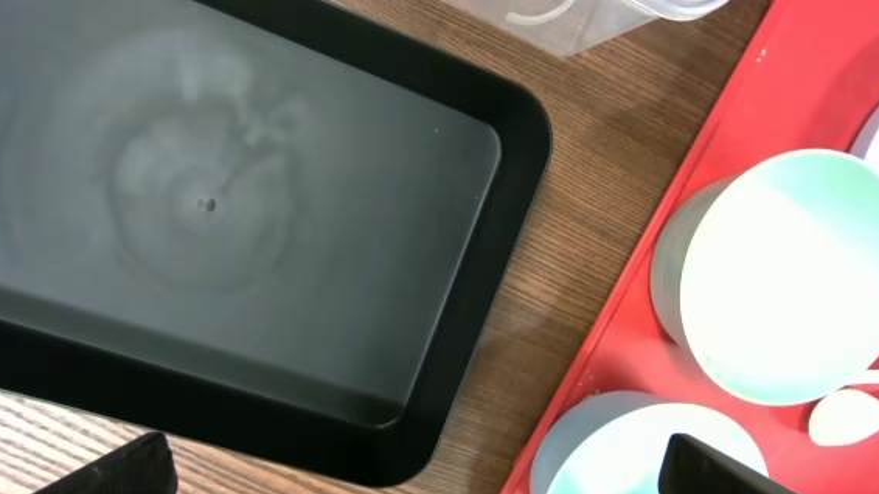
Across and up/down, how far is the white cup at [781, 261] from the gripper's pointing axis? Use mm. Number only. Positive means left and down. (-197, 39)
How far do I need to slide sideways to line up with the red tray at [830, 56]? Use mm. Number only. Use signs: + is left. -215
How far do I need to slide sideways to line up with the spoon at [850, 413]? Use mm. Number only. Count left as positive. -252
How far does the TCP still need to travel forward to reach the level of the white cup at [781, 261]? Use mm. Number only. 179
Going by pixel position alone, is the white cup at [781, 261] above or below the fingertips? above
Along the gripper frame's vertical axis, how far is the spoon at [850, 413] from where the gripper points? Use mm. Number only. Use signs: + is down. 127
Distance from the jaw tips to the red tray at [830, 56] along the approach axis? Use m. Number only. 0.217
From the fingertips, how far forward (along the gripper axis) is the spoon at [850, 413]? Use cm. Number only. 15.8
